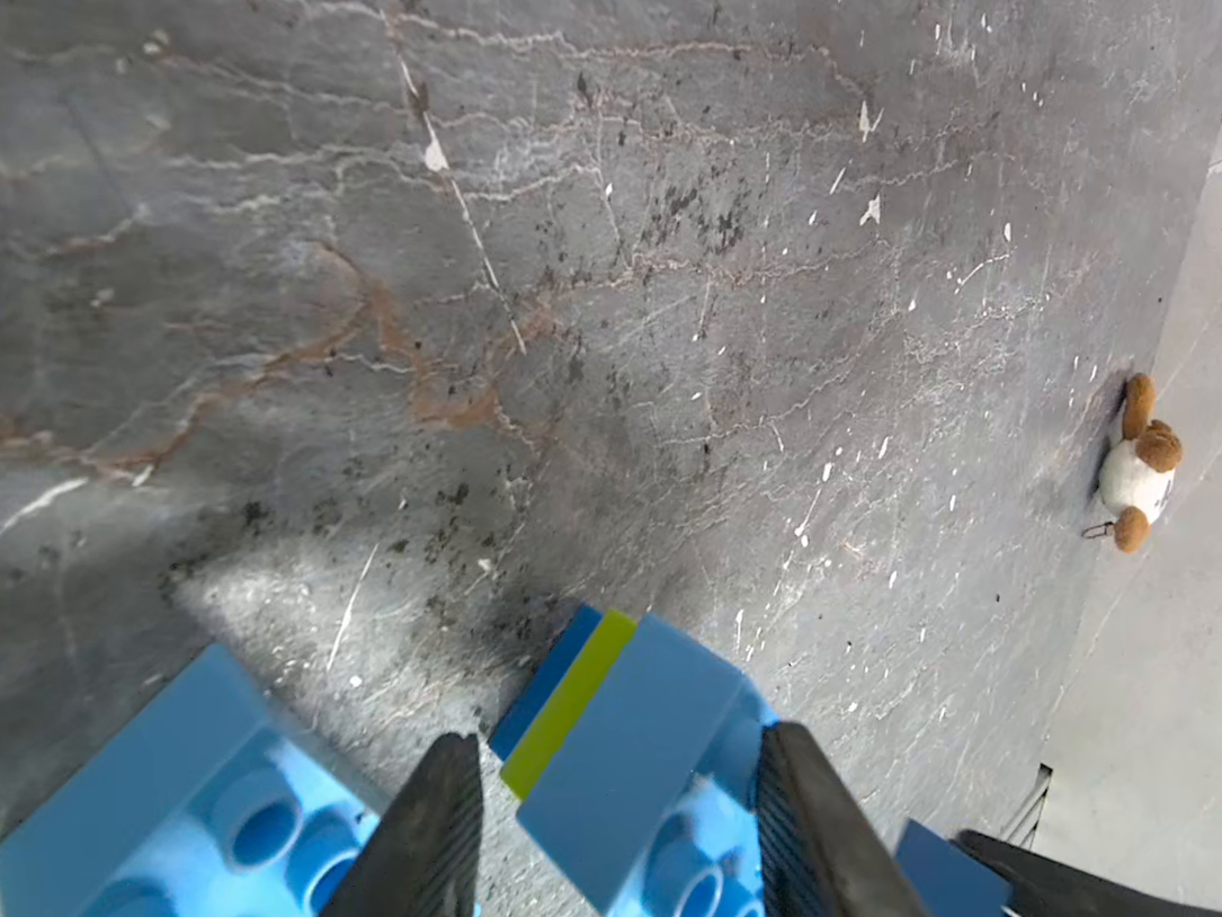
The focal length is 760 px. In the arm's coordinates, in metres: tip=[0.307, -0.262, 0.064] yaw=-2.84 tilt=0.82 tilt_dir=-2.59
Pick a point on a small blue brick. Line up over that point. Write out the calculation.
Small blue brick: pixel (640, 807)
Going straight down, the gripper lands at: (412, 615)
Offset right in the picture ≈ 0.006 m
Offset up in the picture ≈ -0.009 m
Picture right, in the arm's axes = (cos(yaw), sin(yaw)) = (cos(-2.84), sin(-2.84)) = (-0.955, -0.297)
Picture up, in the arm's axes = (-sin(yaw), cos(yaw)) = (0.297, -0.955)
Move = offset right * picture right + offset up * picture up = 0.006 * (-0.955, -0.297) + (-0.009) * (0.297, -0.955) = (-0.008, 0.007) m
New position = tip + move = (0.307, -0.262) + (-0.008, 0.007) = (0.299, -0.255) m
Length of the move = sqrt((-0.008)^2 + 0.007^2) = 0.011 m
Lined up before moving (within 0.02 m)? 0.011 < 0.02, so yes
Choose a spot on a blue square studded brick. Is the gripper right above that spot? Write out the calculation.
Blue square studded brick: pixel (167, 877)
Going straight down, the gripper lands at: (412, 615)
Offset right in the picture ≈ -0.043 m
Offset up in the picture ≈ -0.003 m
Picture right, in the arm's axes = (cos(yaw), sin(yaw)) = (cos(-2.84), sin(-2.84)) = (-0.955, -0.297)
Picture up, in the arm's axes = (-sin(yaw), cos(yaw)) = (0.297, -0.955)
Move = offset right * picture right + offset up * picture up = -0.043 * (-0.955, -0.297) + (-0.003) * (0.297, -0.955) = (0.040, 0.016) m
New position = tip + move = (0.307, -0.262) + (0.040, 0.016) = (0.347, -0.246) m
Length of the move = sqrt(0.040^2 + 0.016^2) = 0.043 m
Lined up (within 0.02 m)? 0.043 >= 0.02, so no
